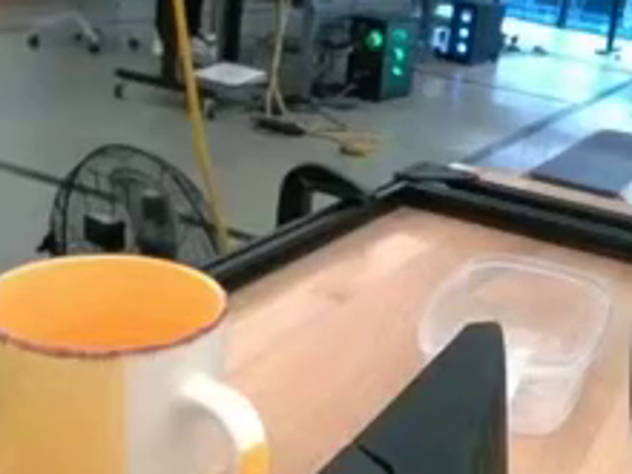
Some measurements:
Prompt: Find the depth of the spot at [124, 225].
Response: 184.3 centimetres

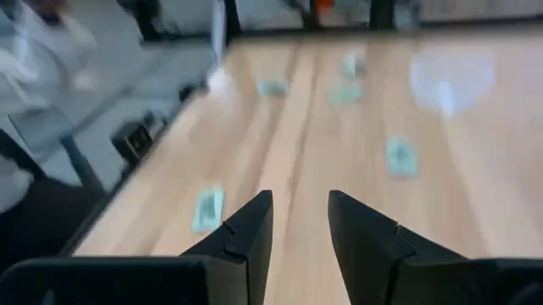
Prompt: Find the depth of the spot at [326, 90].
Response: 48.5 centimetres

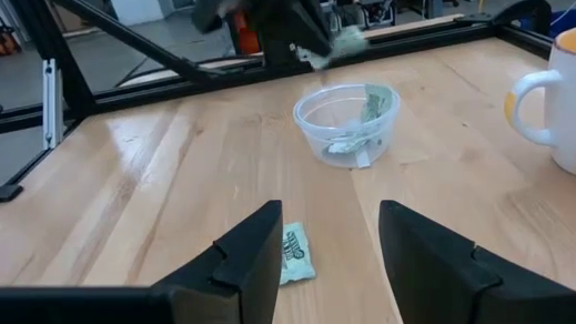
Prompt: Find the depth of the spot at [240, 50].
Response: 254.0 centimetres

